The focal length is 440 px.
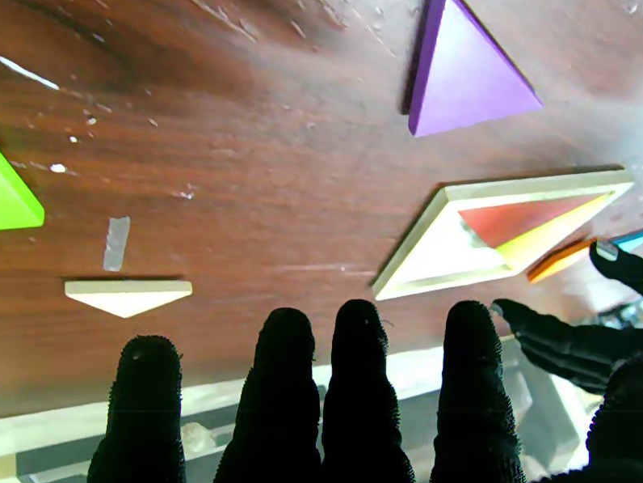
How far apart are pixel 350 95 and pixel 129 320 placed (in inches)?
9.68

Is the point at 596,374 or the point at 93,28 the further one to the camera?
the point at 596,374

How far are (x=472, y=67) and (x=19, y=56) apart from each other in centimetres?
15.2

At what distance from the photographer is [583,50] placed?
7.46 inches

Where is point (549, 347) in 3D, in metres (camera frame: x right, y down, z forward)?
(0.162, 0.075, 0.298)

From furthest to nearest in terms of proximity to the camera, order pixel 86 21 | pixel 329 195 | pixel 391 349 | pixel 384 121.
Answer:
pixel 391 349
pixel 329 195
pixel 384 121
pixel 86 21

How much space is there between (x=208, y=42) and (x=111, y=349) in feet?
1.033

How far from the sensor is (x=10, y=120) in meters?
0.158

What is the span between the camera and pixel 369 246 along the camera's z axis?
321 millimetres

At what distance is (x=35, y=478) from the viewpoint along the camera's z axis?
473 mm

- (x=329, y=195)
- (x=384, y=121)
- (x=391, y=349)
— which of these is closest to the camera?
(x=384, y=121)

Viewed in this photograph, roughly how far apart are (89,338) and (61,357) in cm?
4.3

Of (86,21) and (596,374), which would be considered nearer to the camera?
(86,21)

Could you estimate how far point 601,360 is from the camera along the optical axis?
0.278 metres

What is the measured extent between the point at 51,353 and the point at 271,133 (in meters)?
0.282

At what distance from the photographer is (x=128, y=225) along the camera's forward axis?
228 mm

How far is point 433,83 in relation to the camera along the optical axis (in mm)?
173

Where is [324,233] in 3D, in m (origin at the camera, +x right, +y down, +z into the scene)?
(0.003, -0.005, 0.288)

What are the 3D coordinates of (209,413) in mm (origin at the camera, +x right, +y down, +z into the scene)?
(-143, 224, 581)

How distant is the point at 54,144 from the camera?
6.77 inches

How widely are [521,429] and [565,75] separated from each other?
2.808ft

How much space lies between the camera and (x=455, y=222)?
0.295 meters

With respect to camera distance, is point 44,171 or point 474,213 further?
point 474,213
